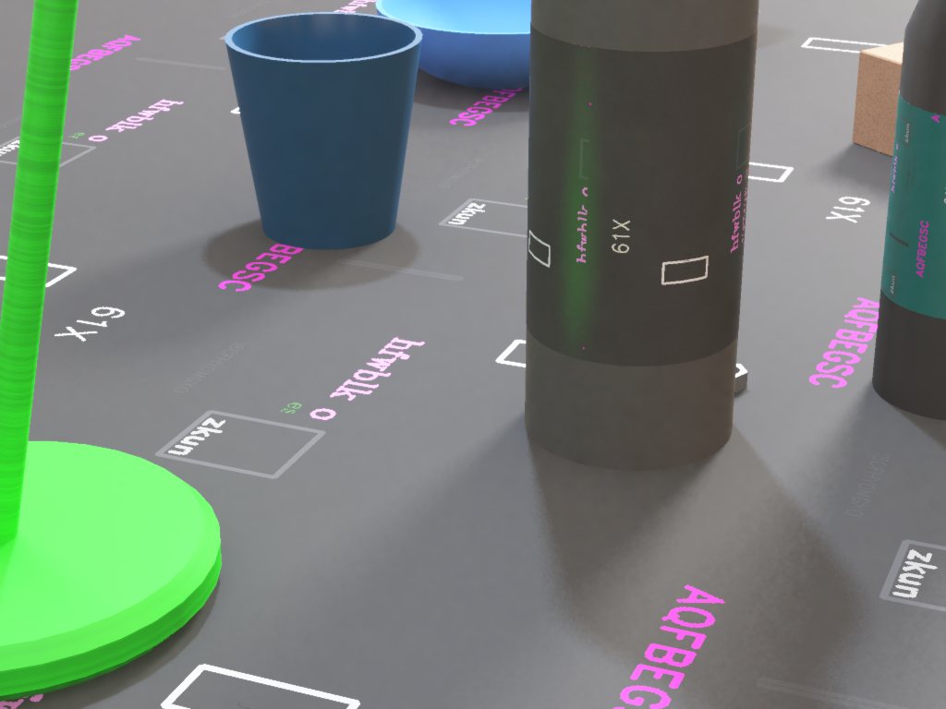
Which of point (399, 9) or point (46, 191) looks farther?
point (399, 9)

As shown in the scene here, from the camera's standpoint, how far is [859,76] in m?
1.014

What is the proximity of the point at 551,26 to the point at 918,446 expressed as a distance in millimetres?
204

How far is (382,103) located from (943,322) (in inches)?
10.80

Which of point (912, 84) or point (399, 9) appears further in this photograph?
point (399, 9)

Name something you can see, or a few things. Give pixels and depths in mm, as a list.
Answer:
- cup [325,122]: 850 mm

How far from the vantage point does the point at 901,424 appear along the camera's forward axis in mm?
720

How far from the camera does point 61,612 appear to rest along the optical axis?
1.850ft

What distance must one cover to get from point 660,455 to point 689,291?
0.061m

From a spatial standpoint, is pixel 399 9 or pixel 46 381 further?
pixel 399 9

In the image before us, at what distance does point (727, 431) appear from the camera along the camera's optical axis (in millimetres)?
704

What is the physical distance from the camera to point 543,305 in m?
0.680

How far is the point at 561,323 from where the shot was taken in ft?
2.215

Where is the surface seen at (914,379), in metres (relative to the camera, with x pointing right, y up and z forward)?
(0.163, -0.009, 0.724)

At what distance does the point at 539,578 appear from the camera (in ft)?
2.027

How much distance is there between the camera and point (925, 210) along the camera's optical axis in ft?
2.293

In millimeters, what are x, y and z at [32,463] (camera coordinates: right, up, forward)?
(-146, -36, 650)

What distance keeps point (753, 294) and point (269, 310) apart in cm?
20.5
